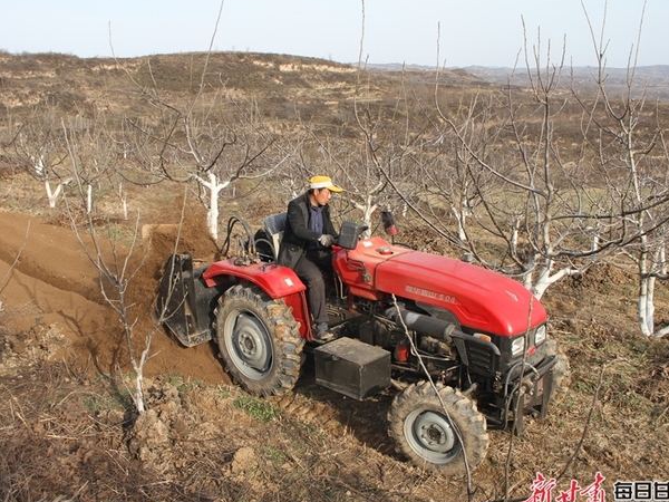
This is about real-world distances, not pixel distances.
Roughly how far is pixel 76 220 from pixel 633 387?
41.4 feet

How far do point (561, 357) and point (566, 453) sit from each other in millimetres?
862

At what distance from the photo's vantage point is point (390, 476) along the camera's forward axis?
13.4 ft

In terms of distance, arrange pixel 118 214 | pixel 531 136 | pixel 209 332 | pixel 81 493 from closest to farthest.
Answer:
pixel 81 493
pixel 209 332
pixel 118 214
pixel 531 136

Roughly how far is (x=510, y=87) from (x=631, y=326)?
4.79 m

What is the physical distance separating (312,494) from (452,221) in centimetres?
1197

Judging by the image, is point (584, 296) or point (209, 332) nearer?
point (209, 332)

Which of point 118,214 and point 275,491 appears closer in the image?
point 275,491

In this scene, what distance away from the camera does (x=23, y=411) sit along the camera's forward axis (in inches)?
172

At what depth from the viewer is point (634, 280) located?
1037cm

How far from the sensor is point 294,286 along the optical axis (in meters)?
4.90

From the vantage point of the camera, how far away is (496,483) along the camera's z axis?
403 cm

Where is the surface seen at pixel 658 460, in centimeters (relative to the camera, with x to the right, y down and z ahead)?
(237, 153, 436)

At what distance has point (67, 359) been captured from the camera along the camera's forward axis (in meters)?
5.43

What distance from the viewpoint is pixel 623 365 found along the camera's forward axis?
583 cm

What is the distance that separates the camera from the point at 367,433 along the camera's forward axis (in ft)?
15.3

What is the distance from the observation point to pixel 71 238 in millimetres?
10231

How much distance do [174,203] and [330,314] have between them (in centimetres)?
1192

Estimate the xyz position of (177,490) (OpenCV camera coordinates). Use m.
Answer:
(-1.00, 1.53, 3.67)

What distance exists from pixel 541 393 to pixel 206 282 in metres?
3.15

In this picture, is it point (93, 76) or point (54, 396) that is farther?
point (93, 76)

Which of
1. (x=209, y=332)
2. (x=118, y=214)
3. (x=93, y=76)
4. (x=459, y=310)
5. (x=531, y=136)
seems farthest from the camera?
(x=93, y=76)

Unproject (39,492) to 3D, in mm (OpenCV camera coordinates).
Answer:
(-1816, 1486, 3494)
